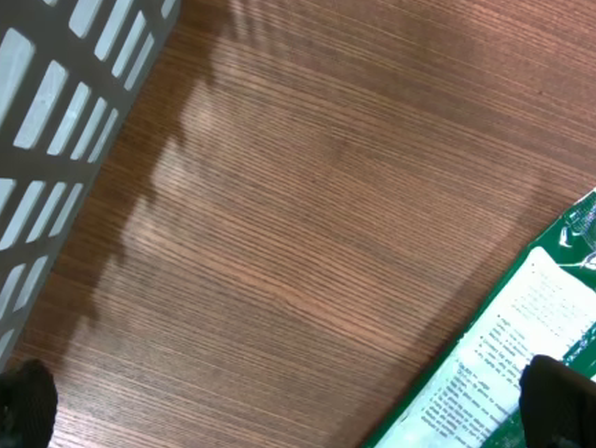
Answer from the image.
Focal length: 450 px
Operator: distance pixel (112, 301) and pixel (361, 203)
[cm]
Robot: approx. 15.0 centimeters
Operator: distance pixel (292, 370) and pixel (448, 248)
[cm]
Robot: approx. 11.2 centimeters
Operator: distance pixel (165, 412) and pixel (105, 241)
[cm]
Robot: approx. 10.2 centimeters
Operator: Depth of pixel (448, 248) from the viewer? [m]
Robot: approx. 0.257 meters
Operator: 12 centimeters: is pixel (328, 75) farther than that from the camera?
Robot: yep
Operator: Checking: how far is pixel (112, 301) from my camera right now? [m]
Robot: approx. 0.246 meters
